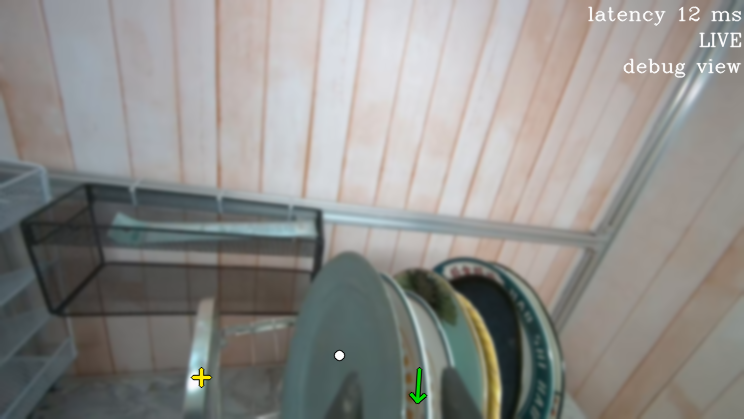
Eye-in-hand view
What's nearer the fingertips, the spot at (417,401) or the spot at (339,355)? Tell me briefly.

Should be the spot at (417,401).

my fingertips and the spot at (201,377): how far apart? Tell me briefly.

17.8 cm away.

